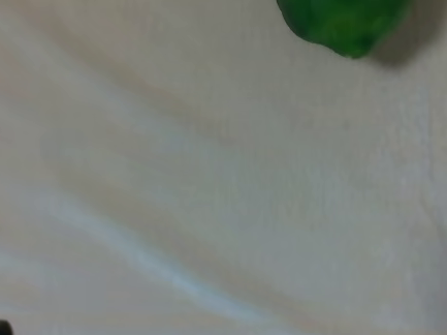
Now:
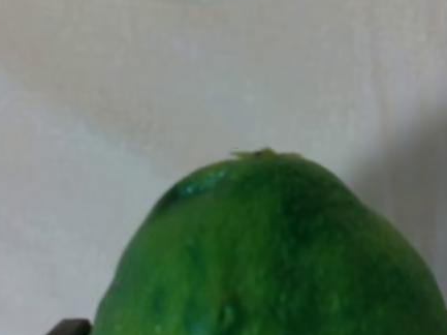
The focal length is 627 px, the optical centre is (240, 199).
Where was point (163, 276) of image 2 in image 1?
out of view
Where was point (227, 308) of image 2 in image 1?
out of view
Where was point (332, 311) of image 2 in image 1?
out of view
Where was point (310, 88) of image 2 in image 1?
out of view
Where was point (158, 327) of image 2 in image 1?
out of view
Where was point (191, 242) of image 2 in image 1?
out of view
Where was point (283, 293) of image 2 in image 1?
out of view
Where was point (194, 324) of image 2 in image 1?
out of view
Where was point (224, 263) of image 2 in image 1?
out of view
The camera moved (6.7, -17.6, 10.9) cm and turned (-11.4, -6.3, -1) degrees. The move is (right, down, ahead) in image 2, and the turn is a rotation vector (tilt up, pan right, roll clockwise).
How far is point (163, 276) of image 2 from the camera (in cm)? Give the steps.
In image 1: out of view, so can't triangulate
Depth by eye ≈ 8.6 cm
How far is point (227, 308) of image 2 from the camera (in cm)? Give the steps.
In image 1: out of view, so can't triangulate
Depth by eye ≈ 8.0 cm
